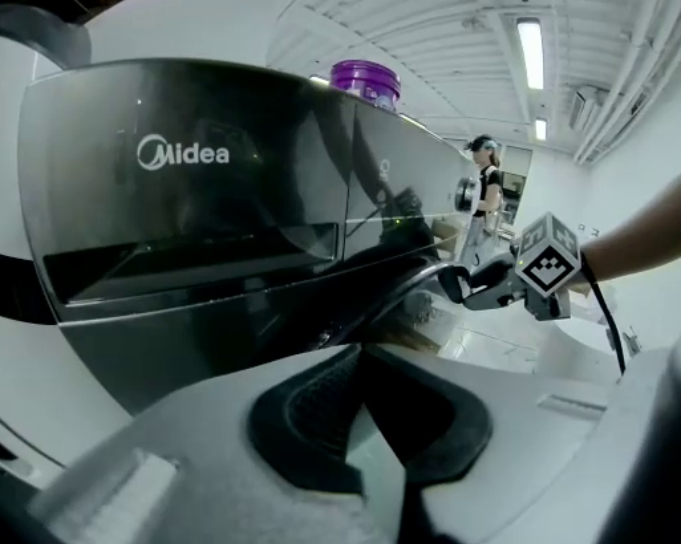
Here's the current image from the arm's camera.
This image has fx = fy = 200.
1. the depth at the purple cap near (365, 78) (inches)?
approximately 11.4 in
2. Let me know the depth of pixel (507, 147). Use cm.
approximately 338.1 cm
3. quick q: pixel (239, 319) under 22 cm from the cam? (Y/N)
Y
